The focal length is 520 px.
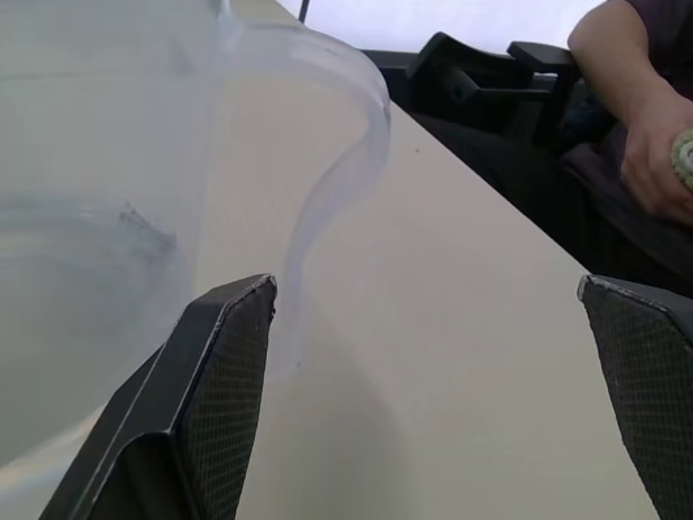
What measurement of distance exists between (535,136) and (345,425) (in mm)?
801

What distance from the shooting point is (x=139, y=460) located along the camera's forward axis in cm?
5.7

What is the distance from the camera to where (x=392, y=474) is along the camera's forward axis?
0.130 m

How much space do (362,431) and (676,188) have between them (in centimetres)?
48.6

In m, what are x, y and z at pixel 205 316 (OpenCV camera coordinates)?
(-0.020, 0.008, 0.074)

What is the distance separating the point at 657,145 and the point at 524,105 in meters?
0.298

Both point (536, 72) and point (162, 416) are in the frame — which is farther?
point (536, 72)

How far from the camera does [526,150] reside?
26.90 inches

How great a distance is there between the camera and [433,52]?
698 millimetres

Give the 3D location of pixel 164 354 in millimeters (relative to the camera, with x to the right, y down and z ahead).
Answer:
(-24, 12, 67)

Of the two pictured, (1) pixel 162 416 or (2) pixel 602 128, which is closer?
(1) pixel 162 416

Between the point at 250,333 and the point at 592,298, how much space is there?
0.062m

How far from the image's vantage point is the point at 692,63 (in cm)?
69.9

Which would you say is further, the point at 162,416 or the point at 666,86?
the point at 666,86

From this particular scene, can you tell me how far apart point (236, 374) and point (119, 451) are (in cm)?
2.2

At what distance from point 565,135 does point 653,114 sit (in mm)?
257

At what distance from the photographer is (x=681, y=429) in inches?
2.72

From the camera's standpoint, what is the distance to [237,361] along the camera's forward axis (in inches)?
2.98

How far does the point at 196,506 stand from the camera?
0.062m

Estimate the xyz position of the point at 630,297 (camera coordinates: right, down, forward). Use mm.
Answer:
(46, 6, 83)

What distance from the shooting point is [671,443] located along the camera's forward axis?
7.1 centimetres
